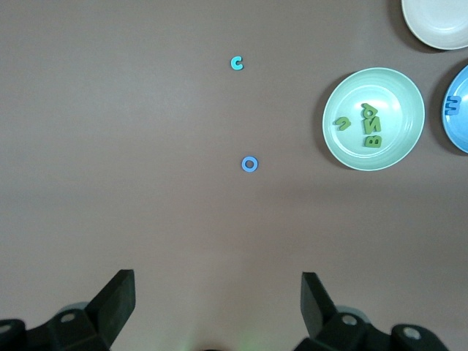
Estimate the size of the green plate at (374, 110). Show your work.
Physical size ≈ 20.0 cm
Opposite edges: (335, 157), (411, 81)
Apparent size = sqrt((411 - 335)^2 + (157 - 81)^2) = 107 px
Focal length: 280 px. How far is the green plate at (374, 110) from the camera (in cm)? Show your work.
Depth = focal length * physical size / apparent size = 280 * 20.0 / 107 = 52.3 cm
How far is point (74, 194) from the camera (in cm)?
62.3
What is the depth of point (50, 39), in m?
0.556
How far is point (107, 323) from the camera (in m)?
0.119
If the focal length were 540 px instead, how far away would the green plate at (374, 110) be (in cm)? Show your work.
Depth = focal length * physical size / apparent size = 540 * 20.0 / 107 = 100.9 cm
